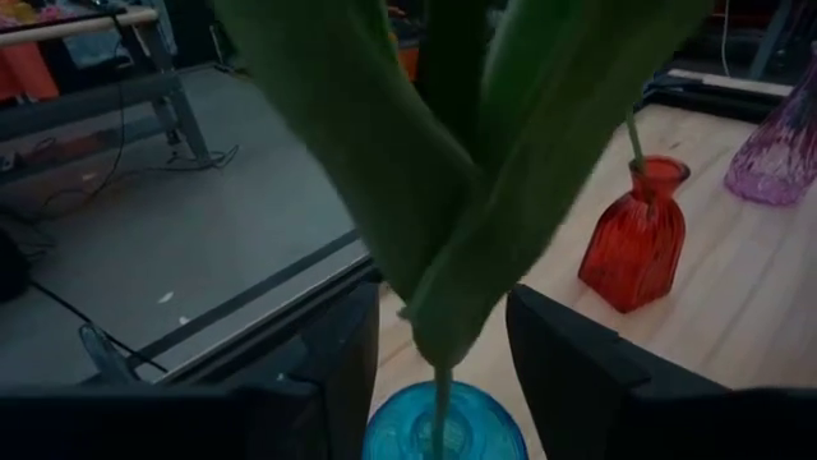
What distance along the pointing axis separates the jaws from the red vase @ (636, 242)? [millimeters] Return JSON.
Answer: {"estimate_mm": 182}
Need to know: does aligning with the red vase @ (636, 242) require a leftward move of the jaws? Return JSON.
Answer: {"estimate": false}
